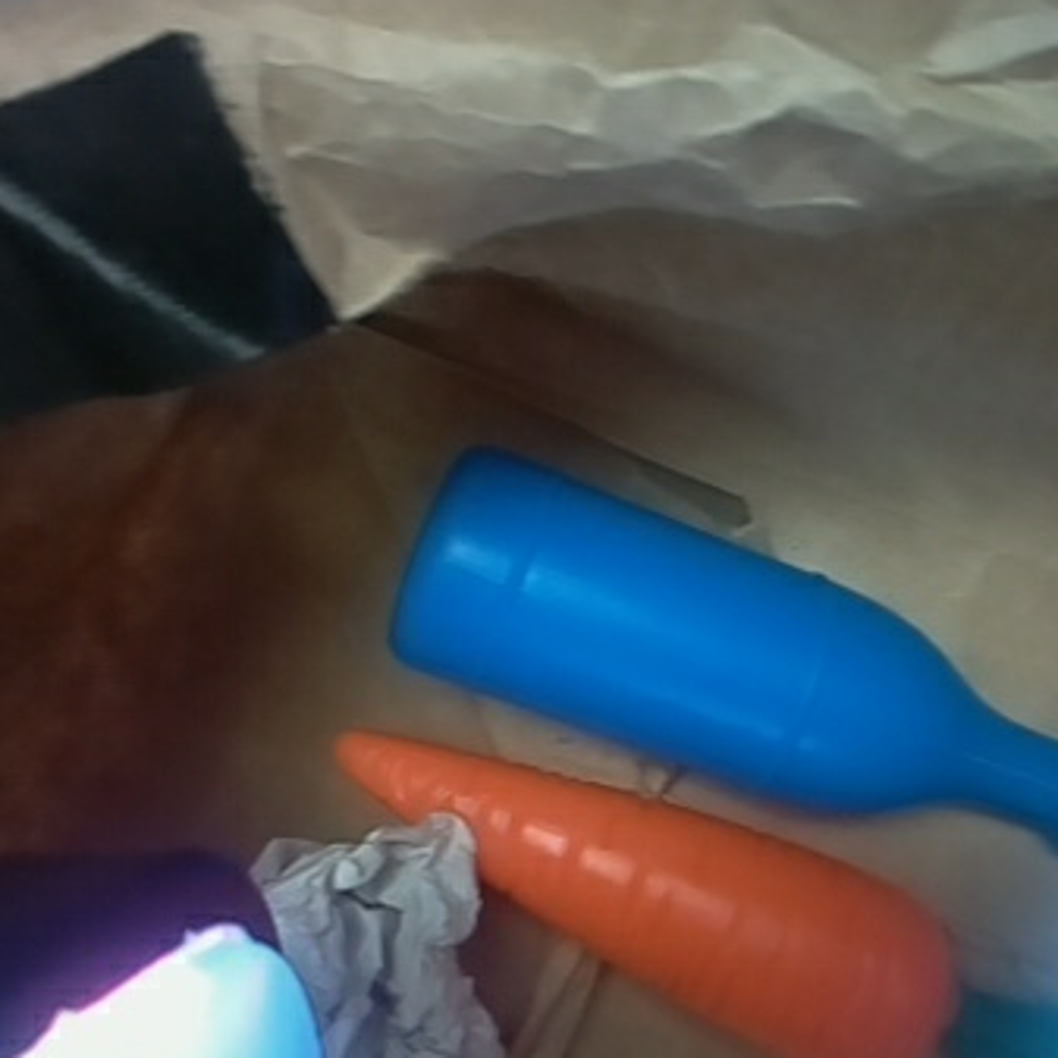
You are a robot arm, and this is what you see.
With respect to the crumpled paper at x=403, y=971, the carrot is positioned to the right in the frame.
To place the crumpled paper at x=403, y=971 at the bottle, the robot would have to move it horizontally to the right in the image.
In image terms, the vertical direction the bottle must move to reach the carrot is down.
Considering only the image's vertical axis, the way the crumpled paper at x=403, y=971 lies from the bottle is down.
